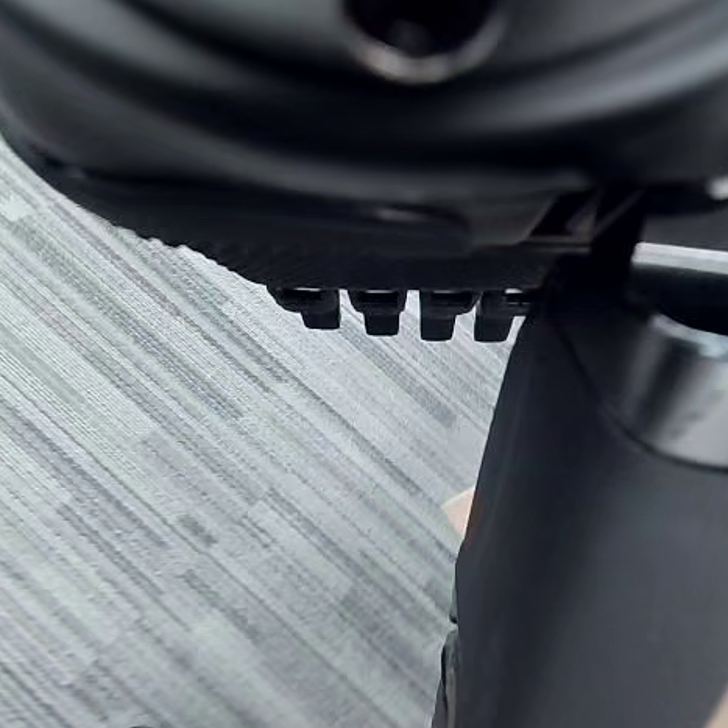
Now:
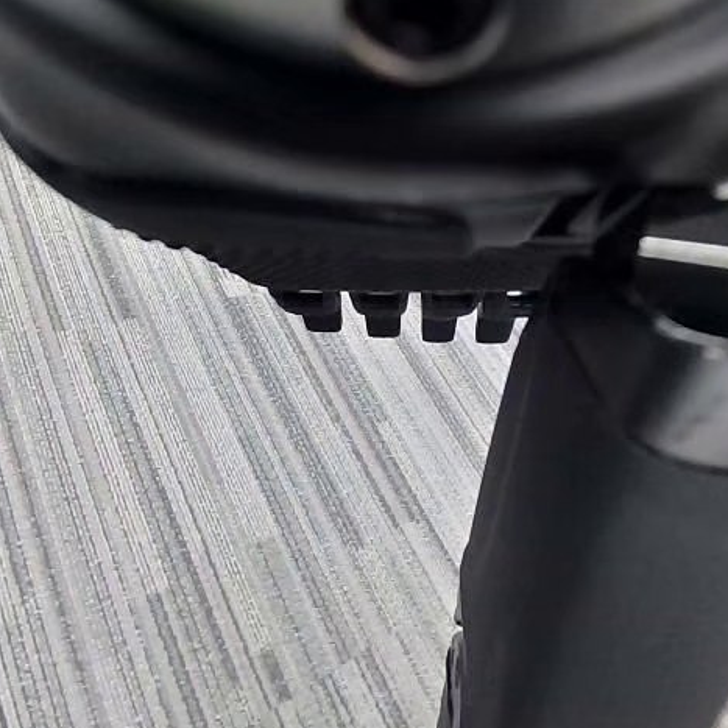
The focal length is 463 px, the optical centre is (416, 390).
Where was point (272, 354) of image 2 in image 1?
[87, 270]
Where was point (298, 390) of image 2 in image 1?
[129, 298]
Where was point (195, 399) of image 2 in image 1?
[24, 335]
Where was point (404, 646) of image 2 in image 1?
[301, 475]
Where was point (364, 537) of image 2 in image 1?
[240, 406]
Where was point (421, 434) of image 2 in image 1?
[268, 305]
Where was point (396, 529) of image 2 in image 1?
[268, 391]
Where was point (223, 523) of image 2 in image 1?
[101, 432]
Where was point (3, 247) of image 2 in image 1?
out of view
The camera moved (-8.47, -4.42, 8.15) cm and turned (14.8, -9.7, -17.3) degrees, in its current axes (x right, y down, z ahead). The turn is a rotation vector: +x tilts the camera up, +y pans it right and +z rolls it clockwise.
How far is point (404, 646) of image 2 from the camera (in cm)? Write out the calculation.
Match in image 1: (301, 475)
Lens distortion: small
Without the rotation = (301, 475) rotated by (-14.8, 9.7, 17.3) degrees = (336, 572)
Disparity in y = 572 − 646 = -74 px
Pixels from centre = 572 − 390 = 182 px
Depth = (focal length × move down − pixels from centre × move ahead) / disparity = (463 × (-4.42) − 182 × 8.15) / (-74) = (-2046.46 − 1483.3) / (-74) = -3529.76 / (-74) = 47.7 cm
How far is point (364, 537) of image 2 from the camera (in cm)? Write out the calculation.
Match in image 1: (240, 406)
Lens distortion: small
Without the rotation = (240, 406) rotated by (-14.8, 9.7, 17.3) degrees = (306, 483)
Disparity in x = 306 − 364 = -58 px
Pixels from centre = 306 − 416 = -110 px
Depth = (focal length × move right − pixels from centre × move ahead) / disparity = (463 × (-8.47) − (-110) × 8.15) / (-58) = (-3921.61 − (-896.5)) / (-58) = -3025.11 / (-58) = 52.2 cm
